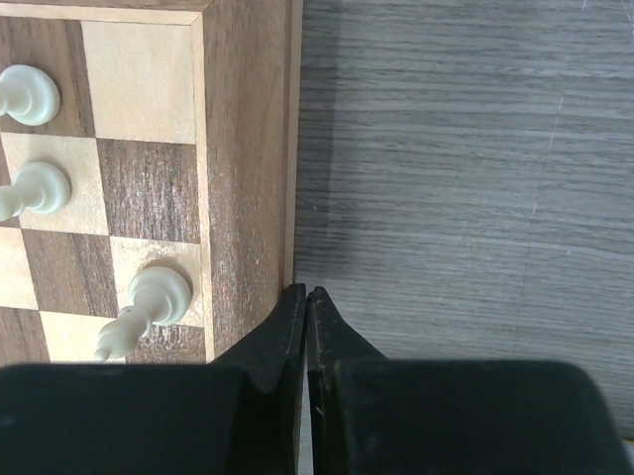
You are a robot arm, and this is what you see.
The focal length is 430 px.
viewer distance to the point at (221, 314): 14.0 centimeters.
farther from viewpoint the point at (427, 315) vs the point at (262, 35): The point at (427, 315).
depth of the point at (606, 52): 12.5 centimeters.
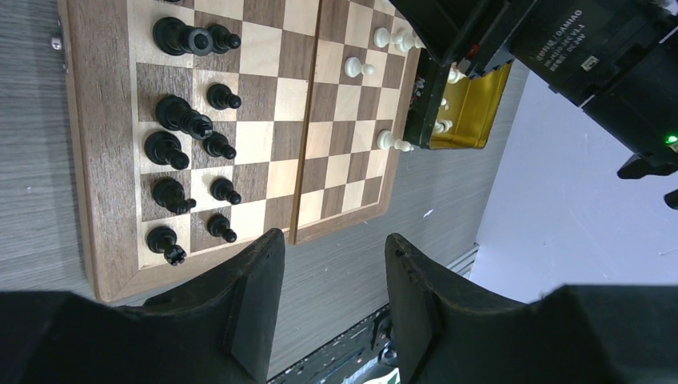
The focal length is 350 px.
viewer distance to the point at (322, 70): 26.5 centimeters.
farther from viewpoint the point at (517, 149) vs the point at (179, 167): The point at (517, 149).
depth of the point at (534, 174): 71.7 centimeters.
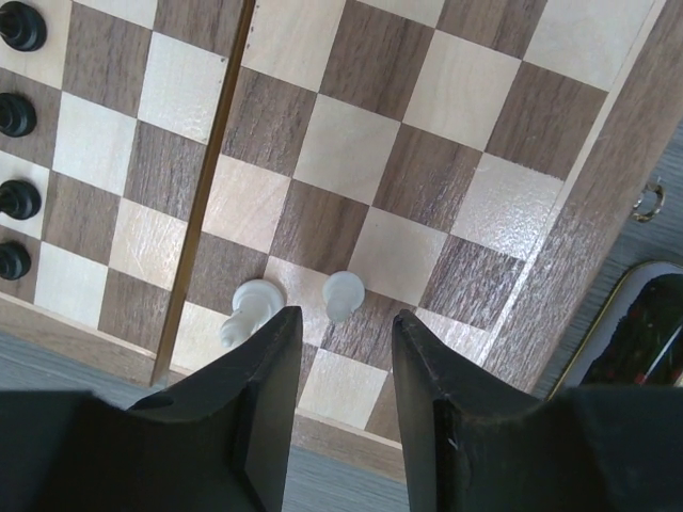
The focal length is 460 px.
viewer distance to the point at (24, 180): 18.3 centimeters.
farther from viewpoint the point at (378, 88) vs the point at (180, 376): The point at (180, 376).
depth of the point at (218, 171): 16.9 centimeters.
